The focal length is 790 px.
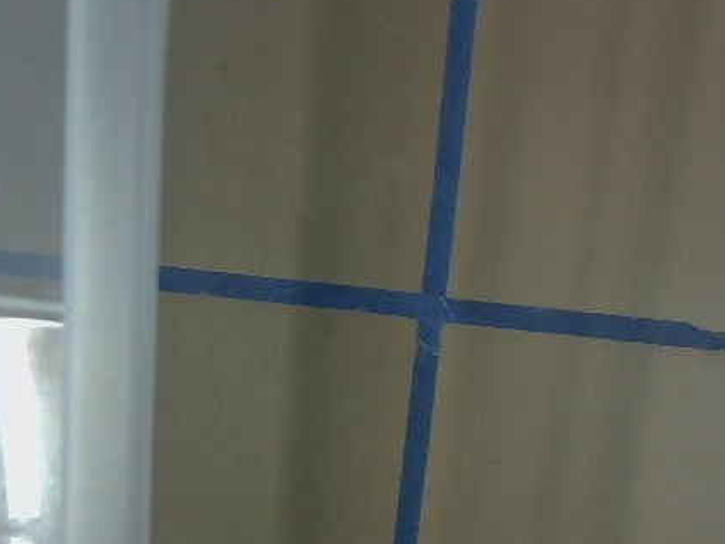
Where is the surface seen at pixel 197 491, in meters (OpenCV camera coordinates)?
(-0.069, 0.091, 0.328)

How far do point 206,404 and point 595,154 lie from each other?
0.182 meters

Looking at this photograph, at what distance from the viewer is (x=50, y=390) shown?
320 millimetres

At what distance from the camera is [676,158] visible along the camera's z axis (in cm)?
29.9

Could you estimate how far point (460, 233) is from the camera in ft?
1.009

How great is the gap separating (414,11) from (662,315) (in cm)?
15.0

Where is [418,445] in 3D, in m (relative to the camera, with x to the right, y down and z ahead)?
(0.023, 0.071, 0.320)

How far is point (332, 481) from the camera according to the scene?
324mm

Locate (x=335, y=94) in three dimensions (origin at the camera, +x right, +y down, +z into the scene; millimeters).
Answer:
(-10, -66, 303)

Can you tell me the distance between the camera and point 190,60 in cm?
30.5

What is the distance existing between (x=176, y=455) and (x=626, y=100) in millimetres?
226

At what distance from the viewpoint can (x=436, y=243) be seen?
0.308 meters

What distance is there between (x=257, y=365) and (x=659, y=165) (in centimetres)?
17.4

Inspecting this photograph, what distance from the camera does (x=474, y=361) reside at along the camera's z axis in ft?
1.029

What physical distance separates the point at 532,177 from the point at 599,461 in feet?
0.388

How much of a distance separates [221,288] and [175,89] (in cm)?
7.7

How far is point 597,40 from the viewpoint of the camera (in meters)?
0.295

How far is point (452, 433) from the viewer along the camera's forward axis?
1.044ft
